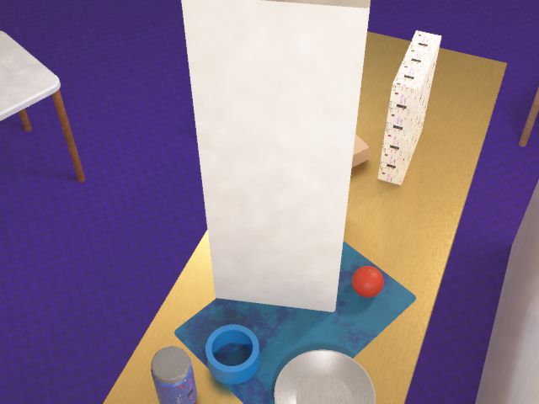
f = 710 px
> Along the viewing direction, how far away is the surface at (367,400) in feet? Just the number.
4.2
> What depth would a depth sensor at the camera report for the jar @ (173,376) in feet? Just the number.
3.9
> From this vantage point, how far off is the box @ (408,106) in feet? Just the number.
4.8
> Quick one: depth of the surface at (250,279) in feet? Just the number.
4.5
